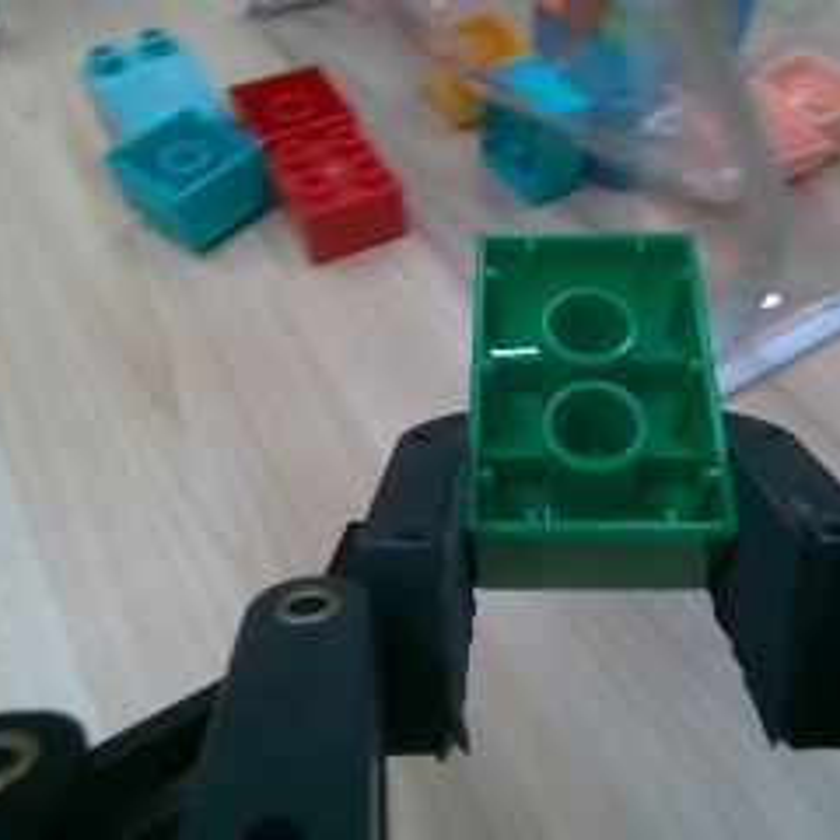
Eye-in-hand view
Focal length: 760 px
**Question:** Someone named the side of the blue brick at (187, 166) that the green toy brick at (596, 481) is on and got it right. Which side did they name, left or right?
**Answer:** Right.

**Question:** Would the blue brick at (187, 166) need a longer hook than the green toy brick at (596, 481) to pull it in to the camera?
**Answer:** Yes.

**Question:** If this photo were rotated 90 degrees counterclockwise, would the green toy brick at (596, 481) be above or below the blue brick at (187, 166)?
**Answer:** Above.

**Question:** Rotate this image 180 degrees: would the green toy brick at (596, 481) then appear lower than the blue brick at (187, 166)?
**Answer:** No.

